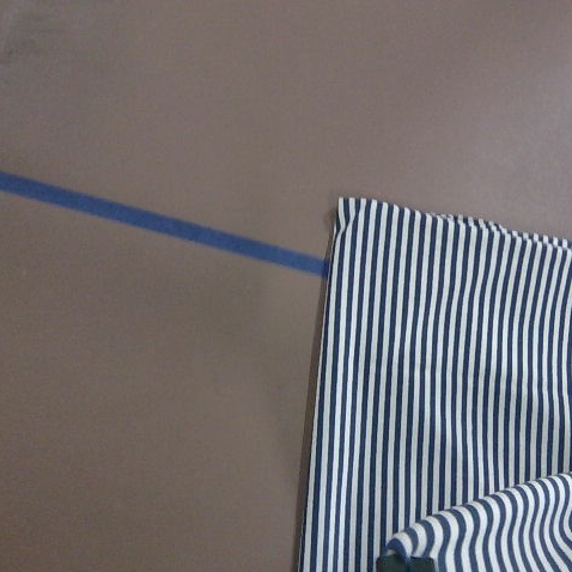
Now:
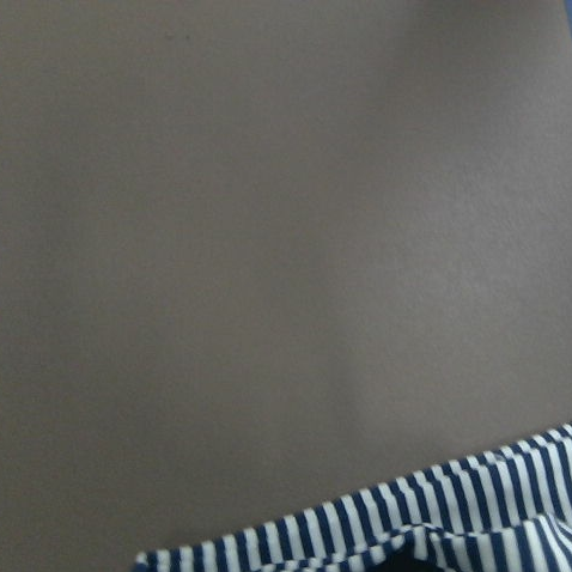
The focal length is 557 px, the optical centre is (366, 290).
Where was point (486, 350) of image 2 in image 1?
[567, 165]
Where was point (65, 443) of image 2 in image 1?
[320, 138]
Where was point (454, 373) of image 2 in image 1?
[544, 171]
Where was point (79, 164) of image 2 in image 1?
out of view
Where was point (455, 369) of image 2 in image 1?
[546, 169]
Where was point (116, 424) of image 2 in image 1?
[348, 137]
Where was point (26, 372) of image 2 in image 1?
[304, 96]
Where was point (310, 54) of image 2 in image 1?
out of view
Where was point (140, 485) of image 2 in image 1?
[356, 172]
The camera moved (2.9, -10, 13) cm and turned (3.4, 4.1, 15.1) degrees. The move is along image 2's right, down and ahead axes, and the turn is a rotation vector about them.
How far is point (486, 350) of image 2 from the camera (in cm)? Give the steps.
Same point in image 1: (567, 165)
Lens distortion: small
Corrected for the turn = (567, 165) rotated by (-3.4, -4.1, -15.1) degrees = (488, 160)
Disparity in y = 160 - 350 = -190 px
Pixels from centre = 160 - 290 = -130 px
Depth = (focal length * move down - pixels from centre * move ahead) / disparity = (557 * (-10) - (-130) * 13) / (-190) = (-5570 - (-1690)) / (-190) = -3880 / (-190) = 20.4 cm
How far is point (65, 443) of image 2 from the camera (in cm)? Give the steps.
Same point in image 1: (320, 138)
Lens distortion: small
Corrected for the turn = (320, 138) rotated by (-3.4, -4.1, -15.1) degrees = (247, 193)
Disparity in y = 193 - 443 = -250 px
Pixels from centre = 193 - 290 = -97 px
Depth = (focal length * move down - pixels from centre * move ahead) / disparity = (557 * (-10) - (-97) * 13) / (-250) = (-5570 - (-1261)) / (-250) = -4309 / (-250) = 17.2 cm
